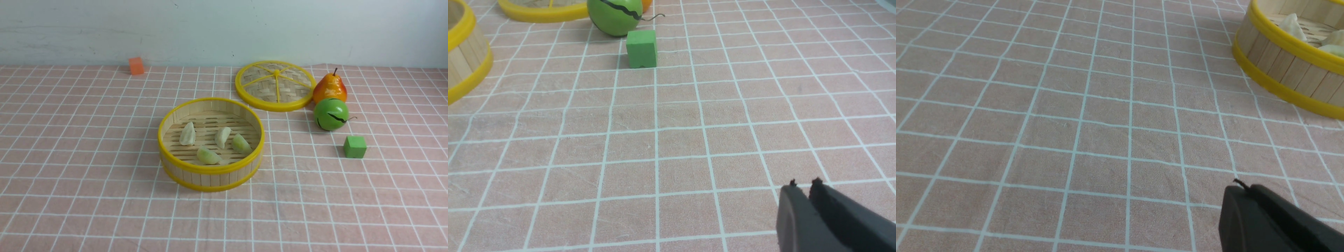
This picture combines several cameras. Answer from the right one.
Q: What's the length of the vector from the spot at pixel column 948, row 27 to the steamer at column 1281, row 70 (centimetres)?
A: 40.2 centimetres.
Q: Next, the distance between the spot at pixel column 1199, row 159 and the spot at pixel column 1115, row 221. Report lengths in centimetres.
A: 10.6 centimetres.
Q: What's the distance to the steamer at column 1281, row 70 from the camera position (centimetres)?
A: 37.5 centimetres.
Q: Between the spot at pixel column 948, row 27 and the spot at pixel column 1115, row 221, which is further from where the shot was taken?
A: The spot at pixel column 948, row 27.
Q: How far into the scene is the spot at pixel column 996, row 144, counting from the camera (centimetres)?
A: 26.7 centimetres.
